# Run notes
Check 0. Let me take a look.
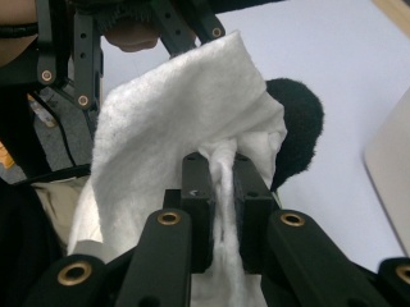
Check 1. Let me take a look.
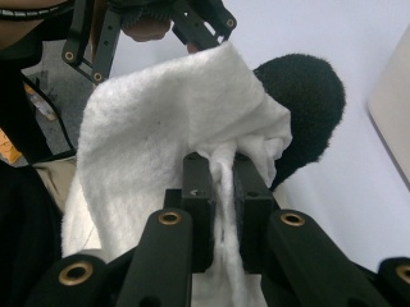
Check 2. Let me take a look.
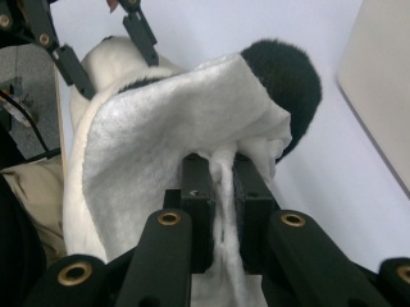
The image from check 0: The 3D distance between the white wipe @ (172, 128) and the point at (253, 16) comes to 0.506 m.
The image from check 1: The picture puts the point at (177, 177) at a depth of 0.108 m.
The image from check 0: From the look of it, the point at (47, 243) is 0.379 m from the camera.
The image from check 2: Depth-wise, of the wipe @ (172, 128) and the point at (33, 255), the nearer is the wipe @ (172, 128).
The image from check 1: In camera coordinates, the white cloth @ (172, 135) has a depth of 0.099 m.
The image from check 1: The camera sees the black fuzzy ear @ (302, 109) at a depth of 0.132 m.
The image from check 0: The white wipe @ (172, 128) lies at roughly 0.096 m from the camera.
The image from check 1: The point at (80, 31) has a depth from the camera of 0.197 m.
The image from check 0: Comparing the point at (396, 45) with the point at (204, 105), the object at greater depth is the point at (396, 45).
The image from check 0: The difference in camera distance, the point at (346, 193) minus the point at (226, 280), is 0.249 m.
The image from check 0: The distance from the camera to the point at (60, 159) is 1.158 m.
